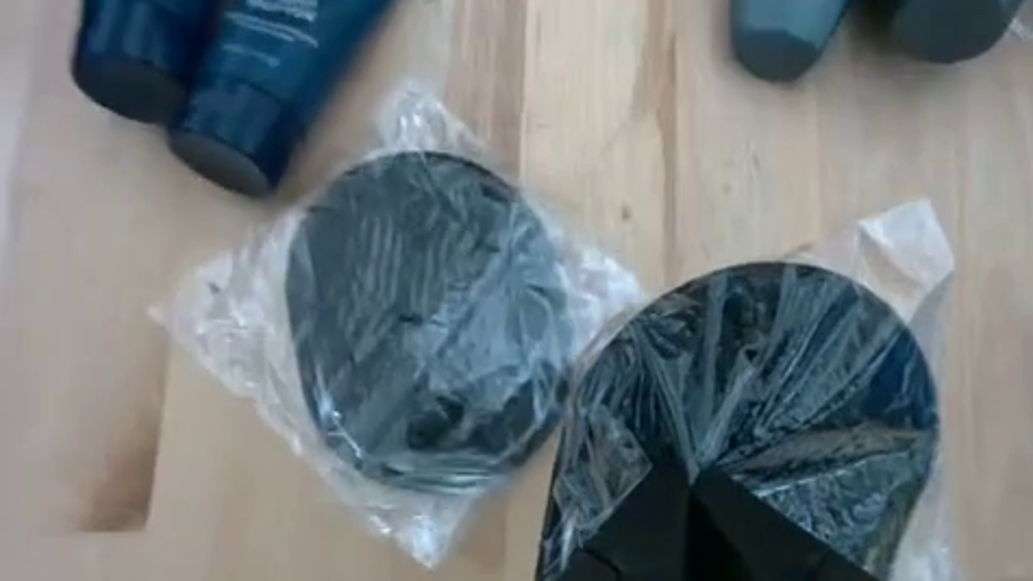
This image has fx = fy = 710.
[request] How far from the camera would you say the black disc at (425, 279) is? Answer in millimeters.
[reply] About 194mm.
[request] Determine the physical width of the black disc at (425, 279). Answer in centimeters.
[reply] 7.5cm
